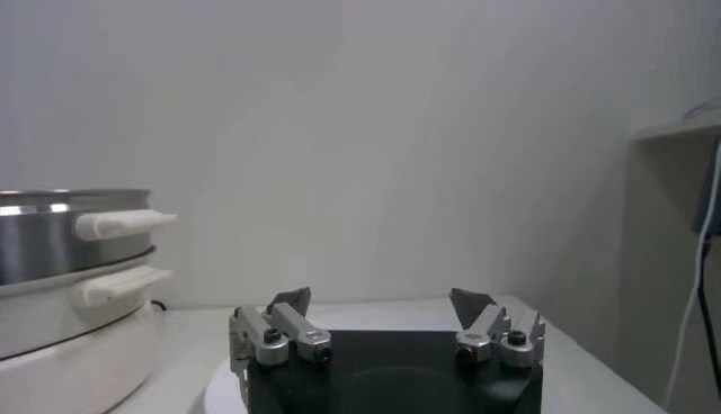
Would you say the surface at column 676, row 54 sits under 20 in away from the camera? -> no
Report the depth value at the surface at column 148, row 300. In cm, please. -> 44.0 cm
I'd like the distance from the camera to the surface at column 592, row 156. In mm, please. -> 706 mm
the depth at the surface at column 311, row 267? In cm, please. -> 70.7 cm
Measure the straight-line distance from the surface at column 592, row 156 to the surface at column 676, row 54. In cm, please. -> 24.4 cm
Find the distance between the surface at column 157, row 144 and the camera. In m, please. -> 0.692 m
